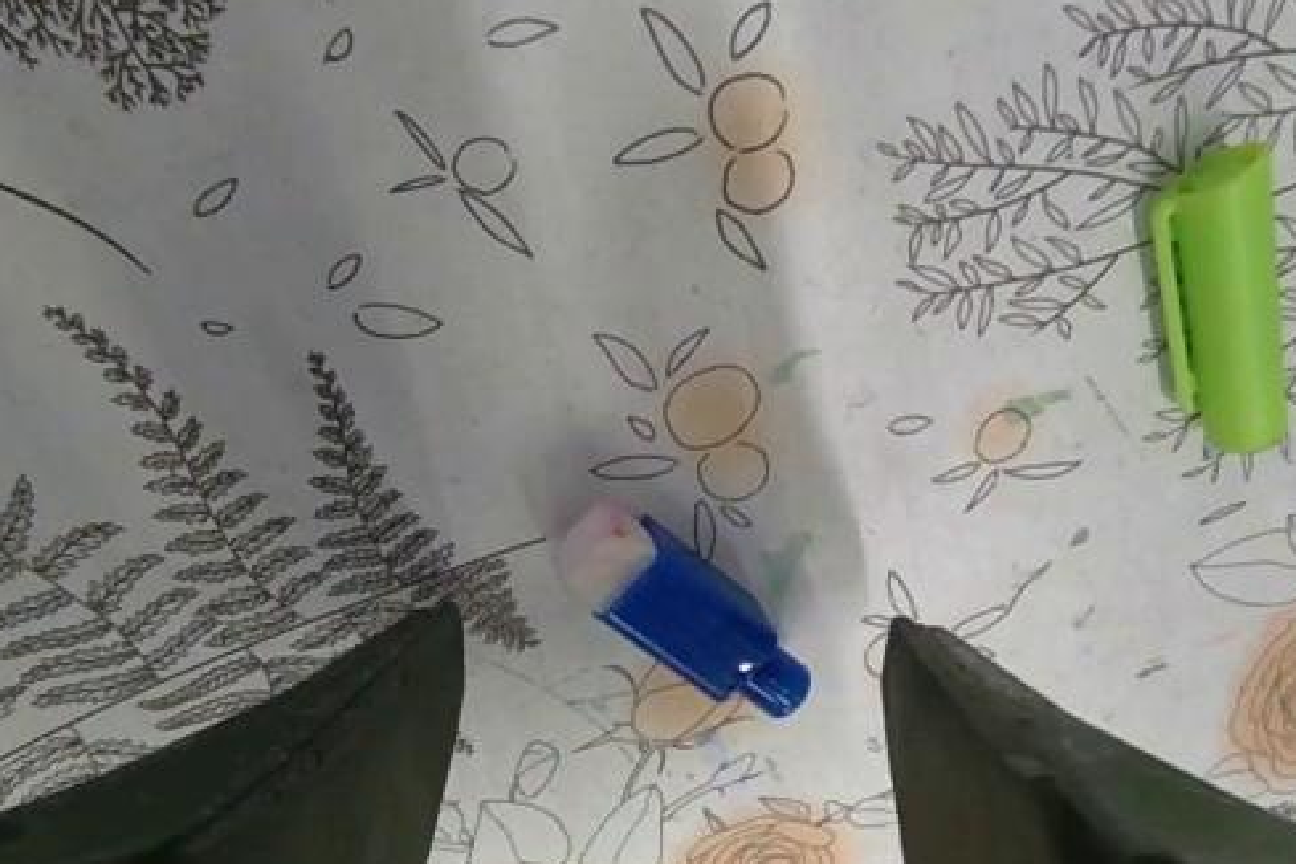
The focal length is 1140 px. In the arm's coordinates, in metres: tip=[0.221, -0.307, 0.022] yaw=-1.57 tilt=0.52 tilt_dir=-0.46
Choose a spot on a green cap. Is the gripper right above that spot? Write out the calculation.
Green cap: at (1220, 298)
Where the gripper would land: (662, 651)
Gap right in the picture ≈ 0.076 m
Gap up in the picture ≈ 0.042 m
Picture right, in the arm's axes = (cos(yaw), sin(yaw)) = (cos(-1.57), sin(-1.57)) = (0.001, -1.000)
Picture up, in the arm's axes = (-sin(yaw), cos(yaw)) = (1.000, 0.001)
Move = gap right * picture right + gap up * picture up = 0.076 * (0.001, -1.000) + 0.042 * (1.000, 0.001) = (0.042, -0.076) m
Target = tip + move = (0.221, -0.307) + (0.042, -0.076) = (0.263, -0.383) m
Distance to move = sqrt(0.042^2 + (-0.076)^2) = 0.087 m
Lined up (within 0.02 m)? 0.087 >= 0.02, so no
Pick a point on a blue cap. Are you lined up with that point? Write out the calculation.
Blue cap: at (682, 610)
Where the gripper would land: (662, 651)
Gap right in the picture ≈ 0.003 m
Gap up in the picture ≈ 0.005 m
Picture right, in the arm's axes = (cos(yaw), sin(yaw)) = (cos(-1.57), sin(-1.57)) = (0.001, -1.000)
Picture up, in the arm's axes = (-sin(yaw), cos(yaw)) = (1.000, 0.001)
Move = gap right * picture right + gap up * picture up = 0.003 * (0.001, -1.000) + 0.005 * (1.000, 0.001) = (0.005, -0.003) m
Target = tip + move = (0.221, -0.307) + (0.005, -0.003) = (0.226, -0.310) m
Distance to move = sqrt(0.005^2 + (-0.003)^2) = 0.006 m
Lined up (within 0.02 m)? 0.006 < 0.02, so yes
